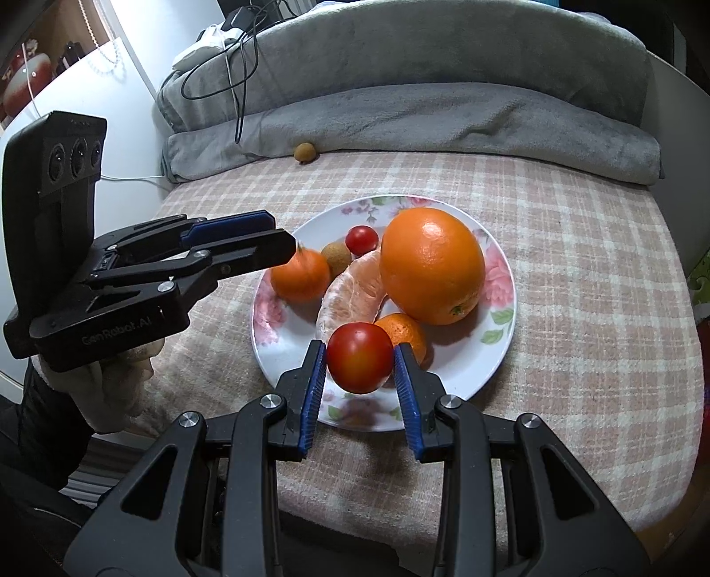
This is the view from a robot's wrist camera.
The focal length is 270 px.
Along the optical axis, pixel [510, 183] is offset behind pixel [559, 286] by 6.9 cm.
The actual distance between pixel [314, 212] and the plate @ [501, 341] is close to 22.2 cm.
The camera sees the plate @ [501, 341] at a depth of 13.4 cm.
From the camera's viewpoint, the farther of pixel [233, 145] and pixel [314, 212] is pixel [233, 145].
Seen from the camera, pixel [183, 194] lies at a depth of 42.1 cm.
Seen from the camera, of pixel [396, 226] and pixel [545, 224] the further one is pixel [545, 224].
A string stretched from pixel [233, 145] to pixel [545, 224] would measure 44.9 cm.
